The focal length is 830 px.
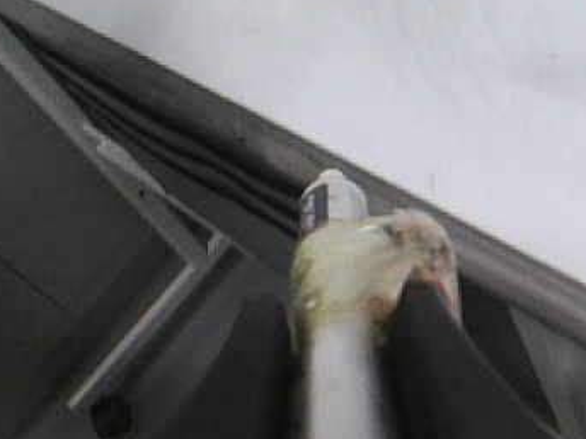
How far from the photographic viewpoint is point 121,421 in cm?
138.5

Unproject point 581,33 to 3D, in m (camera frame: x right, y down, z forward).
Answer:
(0.090, -0.058, 0.252)

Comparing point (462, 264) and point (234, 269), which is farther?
point (234, 269)

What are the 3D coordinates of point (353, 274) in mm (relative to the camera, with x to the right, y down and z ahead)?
(8, 7, 110)

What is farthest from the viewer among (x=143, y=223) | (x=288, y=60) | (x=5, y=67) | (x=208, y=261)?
(x=208, y=261)

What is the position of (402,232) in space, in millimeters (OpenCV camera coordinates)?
(16, 2, 119)

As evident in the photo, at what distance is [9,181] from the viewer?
3.838 feet

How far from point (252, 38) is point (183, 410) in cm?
30.1

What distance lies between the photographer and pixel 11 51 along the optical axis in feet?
3.224

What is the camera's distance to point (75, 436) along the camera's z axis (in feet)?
4.667

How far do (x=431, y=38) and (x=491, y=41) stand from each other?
2.6 cm

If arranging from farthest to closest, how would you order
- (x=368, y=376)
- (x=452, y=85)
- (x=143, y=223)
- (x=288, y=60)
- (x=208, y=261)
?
(x=208, y=261) → (x=143, y=223) → (x=288, y=60) → (x=452, y=85) → (x=368, y=376)

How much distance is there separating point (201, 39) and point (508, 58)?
0.570 ft

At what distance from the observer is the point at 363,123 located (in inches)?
13.09

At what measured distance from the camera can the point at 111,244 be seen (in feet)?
4.422

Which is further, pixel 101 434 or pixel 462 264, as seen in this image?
pixel 101 434

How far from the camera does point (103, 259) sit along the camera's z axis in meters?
1.353

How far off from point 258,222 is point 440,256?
56.7 centimetres

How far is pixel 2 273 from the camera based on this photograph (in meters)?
1.240

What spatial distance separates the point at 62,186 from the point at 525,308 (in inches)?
40.57

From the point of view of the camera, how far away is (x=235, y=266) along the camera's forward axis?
4.866 feet

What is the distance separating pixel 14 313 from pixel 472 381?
128.3 centimetres

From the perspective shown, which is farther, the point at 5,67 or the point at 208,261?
the point at 208,261
